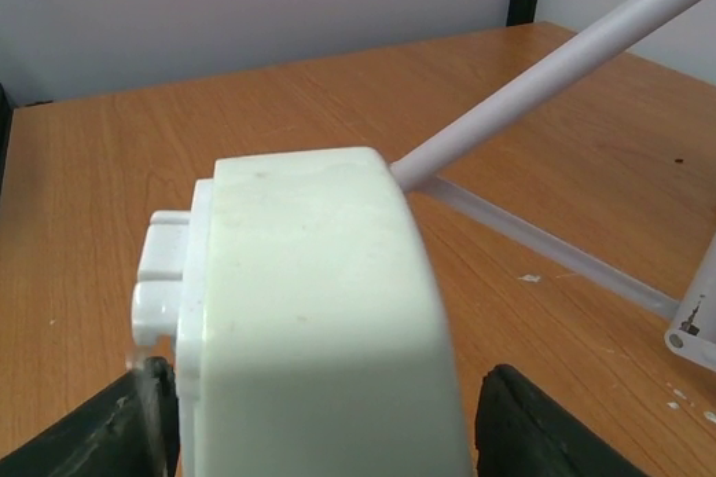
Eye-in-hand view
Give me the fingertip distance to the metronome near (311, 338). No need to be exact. It's 4 centimeters.
